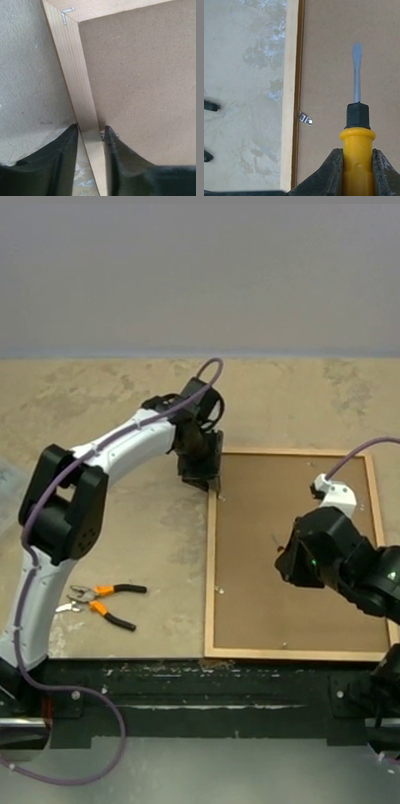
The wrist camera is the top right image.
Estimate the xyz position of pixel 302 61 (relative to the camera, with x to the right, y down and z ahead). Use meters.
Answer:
(0.002, -0.040, 0.289)

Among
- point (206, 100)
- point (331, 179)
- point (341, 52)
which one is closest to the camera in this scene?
point (331, 179)

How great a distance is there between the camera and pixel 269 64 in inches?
12.74

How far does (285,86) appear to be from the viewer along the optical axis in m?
0.312

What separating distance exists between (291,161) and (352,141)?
193 mm

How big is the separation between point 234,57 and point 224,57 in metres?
0.015

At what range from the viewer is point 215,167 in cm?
38.2

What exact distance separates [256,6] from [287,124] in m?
0.144

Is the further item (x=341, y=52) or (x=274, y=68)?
(x=274, y=68)

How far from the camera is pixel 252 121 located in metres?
0.343

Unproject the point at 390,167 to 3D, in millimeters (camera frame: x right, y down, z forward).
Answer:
(37, 29, 103)

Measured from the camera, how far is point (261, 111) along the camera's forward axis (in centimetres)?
33.5

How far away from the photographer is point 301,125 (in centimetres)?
30.5

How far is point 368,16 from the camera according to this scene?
0.808 feet

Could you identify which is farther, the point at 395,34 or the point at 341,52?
the point at 341,52

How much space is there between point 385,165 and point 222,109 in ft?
0.971

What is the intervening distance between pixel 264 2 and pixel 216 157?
0.696 ft

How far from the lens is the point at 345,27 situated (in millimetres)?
260

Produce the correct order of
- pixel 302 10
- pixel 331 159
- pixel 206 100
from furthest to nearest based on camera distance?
1. pixel 206 100
2. pixel 302 10
3. pixel 331 159

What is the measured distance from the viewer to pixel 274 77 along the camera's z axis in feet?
1.053

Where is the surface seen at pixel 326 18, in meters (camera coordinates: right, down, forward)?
(0.026, -0.081, 0.271)

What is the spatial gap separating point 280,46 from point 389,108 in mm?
147

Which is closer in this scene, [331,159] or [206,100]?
[331,159]
